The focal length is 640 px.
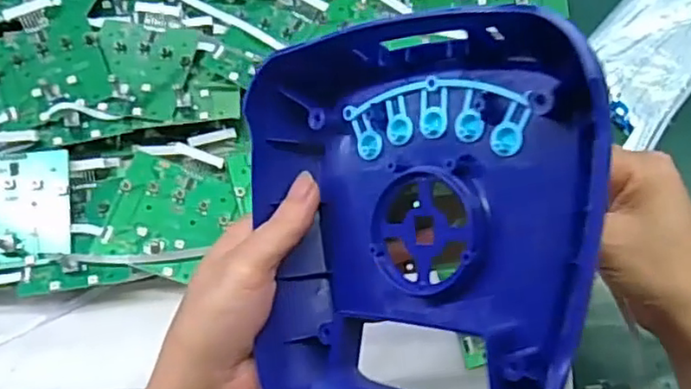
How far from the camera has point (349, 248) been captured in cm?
31.3

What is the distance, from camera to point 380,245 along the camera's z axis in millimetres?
286

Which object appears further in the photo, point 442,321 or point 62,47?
point 62,47

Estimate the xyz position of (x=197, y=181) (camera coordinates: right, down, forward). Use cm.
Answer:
(-10.4, -0.9, 47.3)

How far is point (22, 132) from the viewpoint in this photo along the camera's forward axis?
47.3 centimetres

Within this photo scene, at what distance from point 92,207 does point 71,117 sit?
2.53 inches

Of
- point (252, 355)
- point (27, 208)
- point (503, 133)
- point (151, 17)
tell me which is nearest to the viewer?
point (503, 133)

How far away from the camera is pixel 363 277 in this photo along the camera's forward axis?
30.6cm

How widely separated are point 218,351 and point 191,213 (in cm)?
19.5

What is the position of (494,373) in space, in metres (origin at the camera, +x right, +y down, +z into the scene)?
(0.058, 0.070, 0.239)

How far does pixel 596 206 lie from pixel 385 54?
0.115 meters

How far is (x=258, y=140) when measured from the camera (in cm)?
31.5

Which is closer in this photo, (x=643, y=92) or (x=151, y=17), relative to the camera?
(x=643, y=92)

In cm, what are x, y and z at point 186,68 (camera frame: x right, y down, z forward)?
(-11.5, -9.2, 49.3)

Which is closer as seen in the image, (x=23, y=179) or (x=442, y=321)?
(x=442, y=321)

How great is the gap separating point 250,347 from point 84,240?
0.216 m

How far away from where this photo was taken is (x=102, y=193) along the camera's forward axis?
18.68 inches

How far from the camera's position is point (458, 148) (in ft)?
0.880

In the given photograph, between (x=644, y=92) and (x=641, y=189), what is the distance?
216 millimetres

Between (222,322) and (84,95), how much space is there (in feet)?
0.892

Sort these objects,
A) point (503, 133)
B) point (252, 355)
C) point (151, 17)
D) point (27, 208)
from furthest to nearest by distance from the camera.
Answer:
point (151, 17) > point (27, 208) > point (252, 355) > point (503, 133)

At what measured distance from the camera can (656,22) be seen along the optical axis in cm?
47.5

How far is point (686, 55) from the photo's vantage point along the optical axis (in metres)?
0.469
